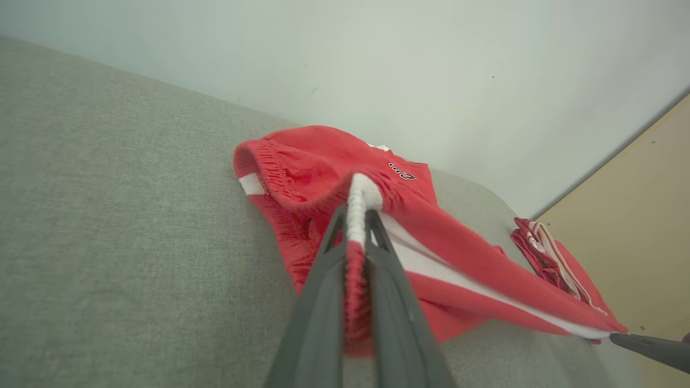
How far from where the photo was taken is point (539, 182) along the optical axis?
102.4cm

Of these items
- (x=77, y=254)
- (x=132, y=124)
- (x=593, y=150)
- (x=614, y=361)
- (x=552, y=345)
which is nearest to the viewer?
(x=77, y=254)

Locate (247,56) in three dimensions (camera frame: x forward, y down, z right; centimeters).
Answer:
(42.6, -20.9, -16.2)

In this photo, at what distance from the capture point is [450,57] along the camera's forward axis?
548 mm

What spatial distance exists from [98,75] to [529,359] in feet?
1.533

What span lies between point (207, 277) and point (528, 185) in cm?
117.2

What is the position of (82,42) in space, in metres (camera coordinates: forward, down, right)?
(0.343, -0.197, -0.366)

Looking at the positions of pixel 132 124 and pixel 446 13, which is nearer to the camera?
pixel 132 124

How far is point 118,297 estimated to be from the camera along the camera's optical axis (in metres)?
0.114

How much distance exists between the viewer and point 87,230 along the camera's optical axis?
0.126 meters

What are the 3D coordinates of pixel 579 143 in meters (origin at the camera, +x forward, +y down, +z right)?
(0.934, -0.149, 0.844)

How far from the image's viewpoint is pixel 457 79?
23.21 inches

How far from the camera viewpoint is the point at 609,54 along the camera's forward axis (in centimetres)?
68.3

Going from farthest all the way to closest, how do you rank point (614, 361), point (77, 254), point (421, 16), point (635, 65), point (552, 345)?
1. point (635, 65)
2. point (421, 16)
3. point (614, 361)
4. point (552, 345)
5. point (77, 254)

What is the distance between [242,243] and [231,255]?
11 millimetres

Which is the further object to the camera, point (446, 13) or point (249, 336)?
point (446, 13)

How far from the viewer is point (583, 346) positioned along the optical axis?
0.302 metres

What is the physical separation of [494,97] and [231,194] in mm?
694

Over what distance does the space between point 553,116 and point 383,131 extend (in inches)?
22.28

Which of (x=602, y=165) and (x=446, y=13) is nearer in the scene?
(x=446, y=13)

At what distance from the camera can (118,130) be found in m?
0.185

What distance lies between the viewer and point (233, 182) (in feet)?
0.655

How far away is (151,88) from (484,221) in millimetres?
482
